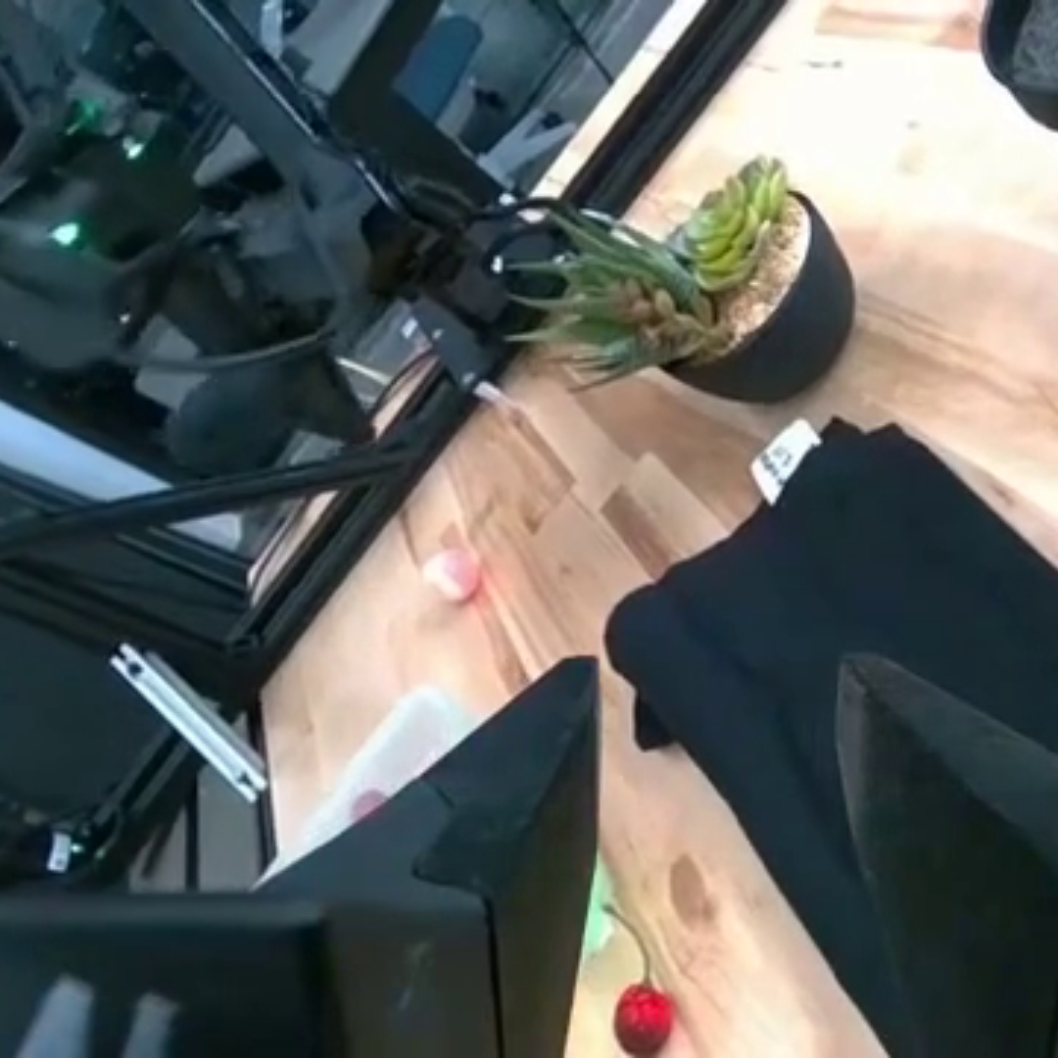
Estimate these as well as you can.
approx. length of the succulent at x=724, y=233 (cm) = 6.2
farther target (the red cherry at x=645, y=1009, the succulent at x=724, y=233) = succulent
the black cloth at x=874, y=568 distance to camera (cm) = 36.8
